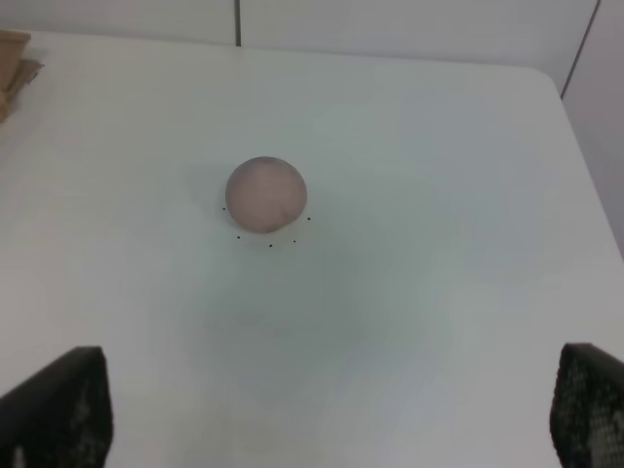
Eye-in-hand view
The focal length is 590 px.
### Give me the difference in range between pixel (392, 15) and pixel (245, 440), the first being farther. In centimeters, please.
30.7cm.

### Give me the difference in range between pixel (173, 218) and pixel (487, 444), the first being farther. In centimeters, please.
12.4cm.

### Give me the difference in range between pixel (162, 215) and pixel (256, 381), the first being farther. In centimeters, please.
10.5cm.

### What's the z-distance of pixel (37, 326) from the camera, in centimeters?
43.8cm.

